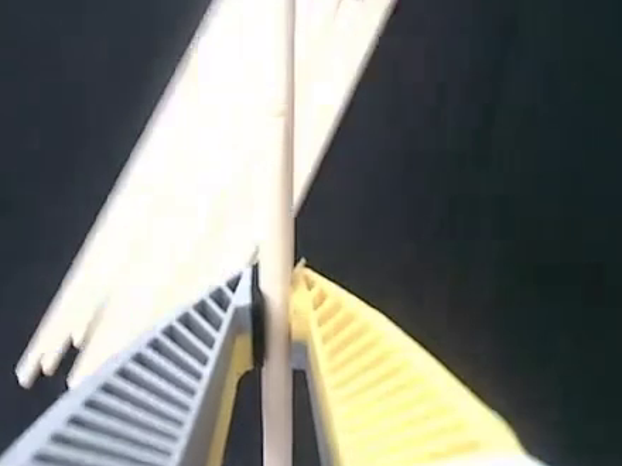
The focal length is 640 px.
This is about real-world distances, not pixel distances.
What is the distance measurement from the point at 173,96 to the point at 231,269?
7.7 cm

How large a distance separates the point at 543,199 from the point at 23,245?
20.7 centimetres

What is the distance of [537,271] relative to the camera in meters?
0.242

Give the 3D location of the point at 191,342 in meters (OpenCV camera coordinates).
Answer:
(-0.020, 0.018, 0.108)

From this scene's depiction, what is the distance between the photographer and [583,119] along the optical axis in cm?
24.9

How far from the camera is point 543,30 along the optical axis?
0.255m

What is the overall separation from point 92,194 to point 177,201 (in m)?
0.036

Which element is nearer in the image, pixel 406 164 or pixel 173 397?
pixel 173 397

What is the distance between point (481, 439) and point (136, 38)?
0.773 feet

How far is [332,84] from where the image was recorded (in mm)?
260

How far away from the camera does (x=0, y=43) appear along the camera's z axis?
0.904ft

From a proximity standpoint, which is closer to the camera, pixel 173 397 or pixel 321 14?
pixel 173 397

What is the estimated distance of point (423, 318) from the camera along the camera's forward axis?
0.243 metres

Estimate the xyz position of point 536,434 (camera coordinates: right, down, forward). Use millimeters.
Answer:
(78, 70, 232)

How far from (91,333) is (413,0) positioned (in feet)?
0.614

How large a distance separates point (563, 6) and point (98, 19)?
0.195 metres

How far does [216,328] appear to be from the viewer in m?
0.117

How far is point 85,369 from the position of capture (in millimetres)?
250

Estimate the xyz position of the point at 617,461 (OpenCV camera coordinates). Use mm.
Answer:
(104, 77, 228)

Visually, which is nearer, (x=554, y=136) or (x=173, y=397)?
(x=173, y=397)

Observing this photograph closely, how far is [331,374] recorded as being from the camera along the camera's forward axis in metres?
0.104
